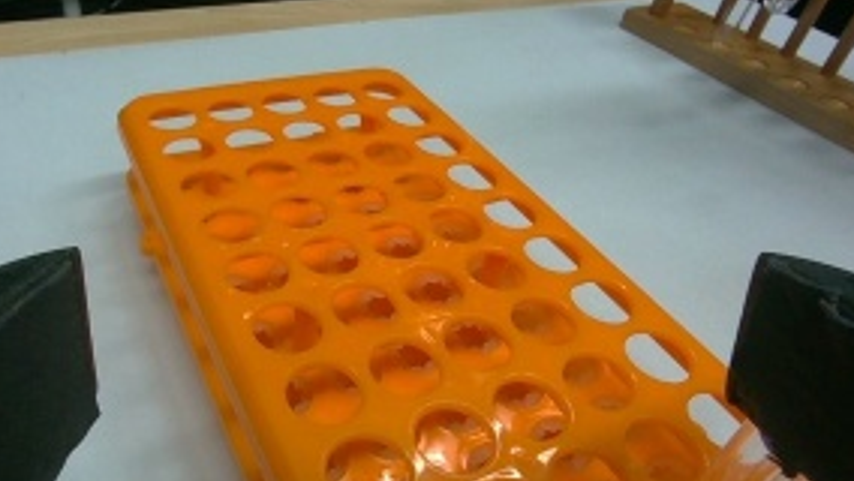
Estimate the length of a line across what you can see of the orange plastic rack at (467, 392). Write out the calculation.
True size ≈ 12.5 cm
Edge pixels: (223, 420), (606, 262)
Size in the image = sqrt((606 - 223)^2 + (420 - 262)^2) = 414 px
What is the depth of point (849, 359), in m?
0.069
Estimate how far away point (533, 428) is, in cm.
15.8
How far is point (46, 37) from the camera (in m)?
0.431
